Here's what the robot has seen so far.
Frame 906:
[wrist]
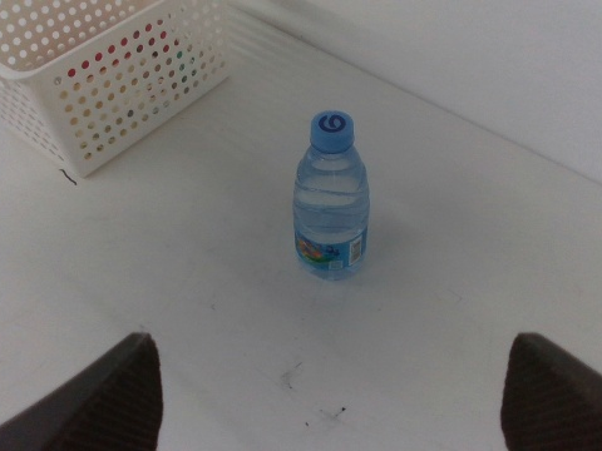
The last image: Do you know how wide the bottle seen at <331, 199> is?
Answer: 6.0 cm
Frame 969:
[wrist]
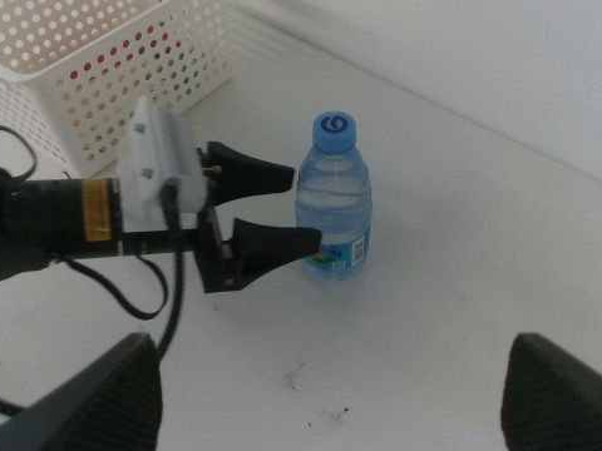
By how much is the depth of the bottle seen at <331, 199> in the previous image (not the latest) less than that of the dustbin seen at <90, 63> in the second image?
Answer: 8.5 cm
